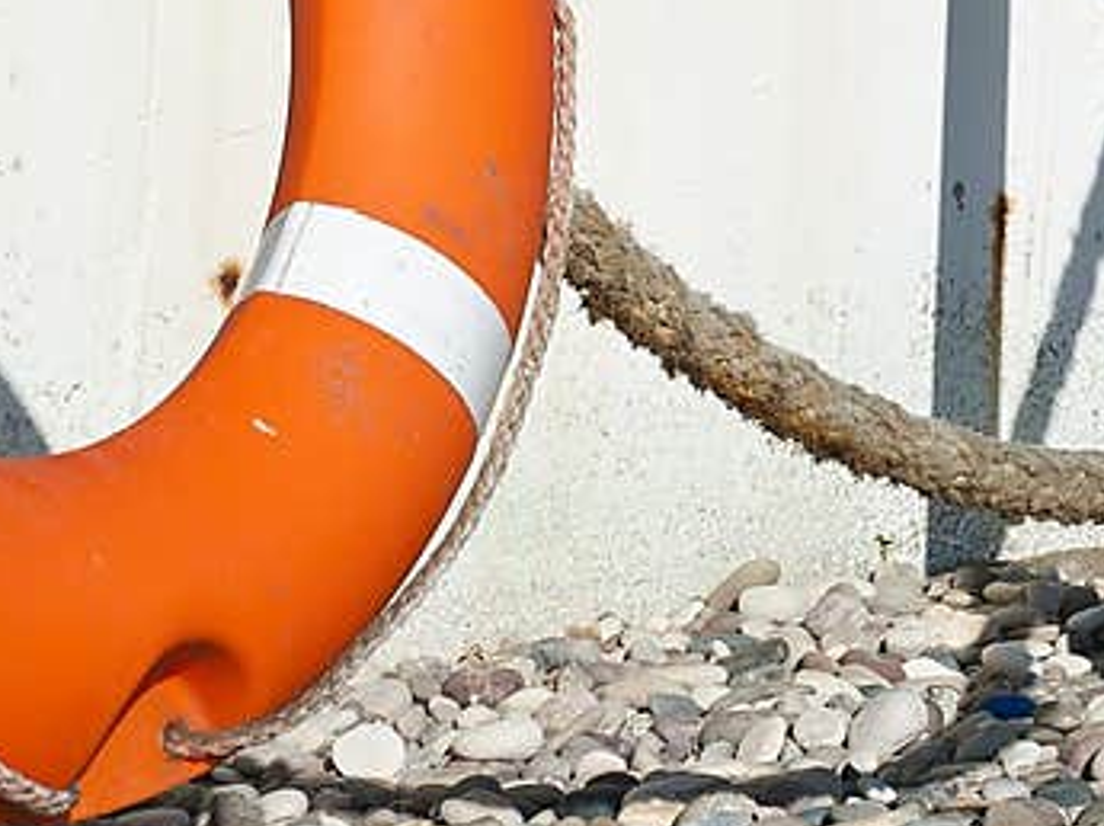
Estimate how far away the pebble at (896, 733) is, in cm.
372.9
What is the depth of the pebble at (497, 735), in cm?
375.4
